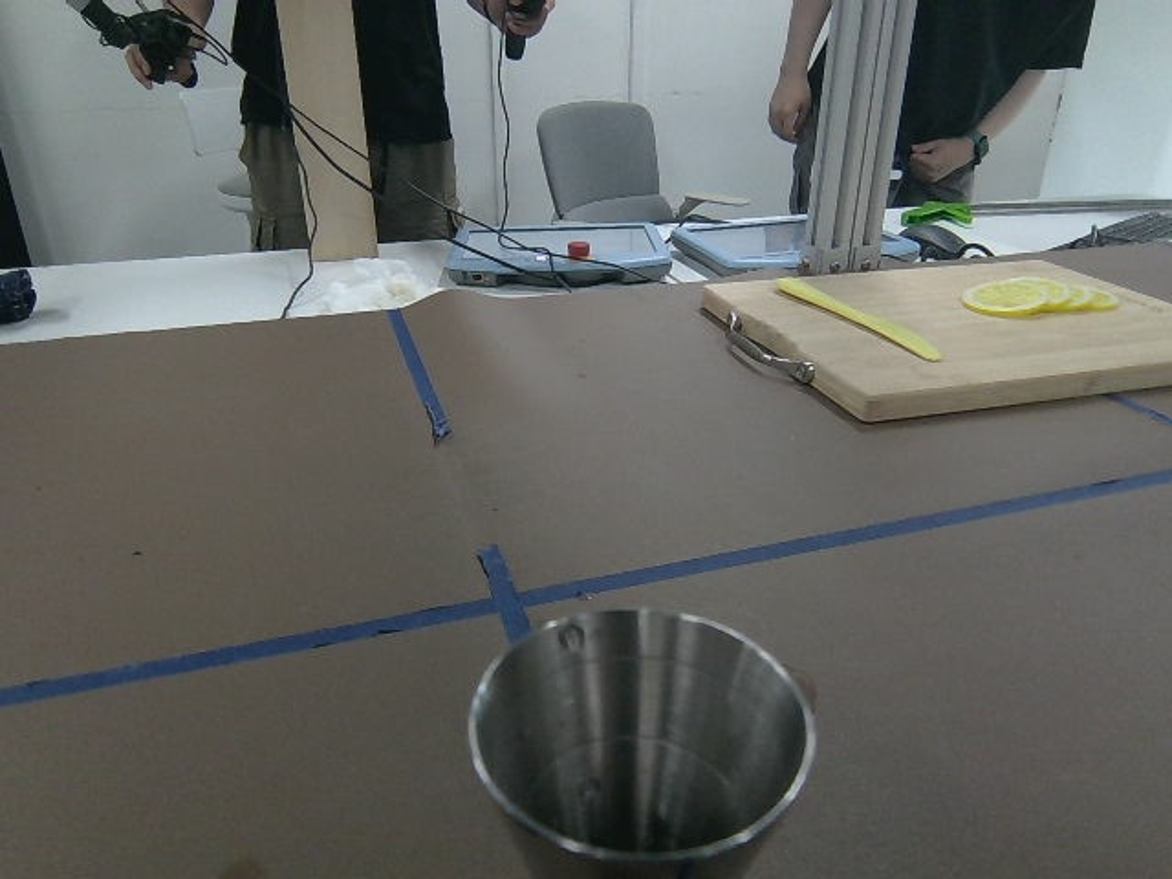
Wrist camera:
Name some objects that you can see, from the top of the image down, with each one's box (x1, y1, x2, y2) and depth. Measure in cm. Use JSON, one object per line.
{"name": "gray office chair", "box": [537, 101, 749, 223], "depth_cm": 220.6}
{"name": "green cloth", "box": [901, 201, 972, 227], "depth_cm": 145.3}
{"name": "black computer mouse", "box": [899, 223, 972, 260], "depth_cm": 124.2}
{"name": "wooden cutting board", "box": [703, 260, 1172, 421], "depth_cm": 52.3}
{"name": "yellow knife", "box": [778, 278, 943, 363], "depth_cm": 56.5}
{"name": "lemon slice", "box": [961, 278, 1053, 317], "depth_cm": 62.1}
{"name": "lemon slice", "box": [1084, 288, 1119, 311], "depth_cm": 63.4}
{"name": "stainless steel cup", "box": [469, 610, 815, 879], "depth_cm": 14.8}

